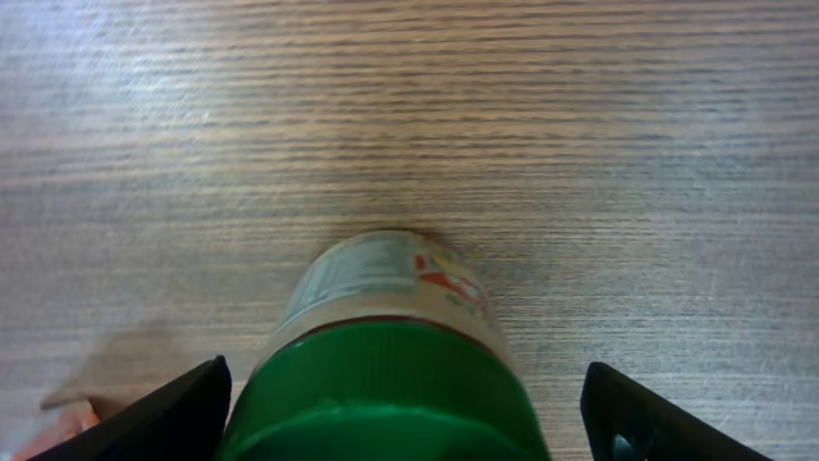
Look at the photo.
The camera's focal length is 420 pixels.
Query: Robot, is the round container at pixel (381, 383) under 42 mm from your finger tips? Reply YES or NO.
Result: YES
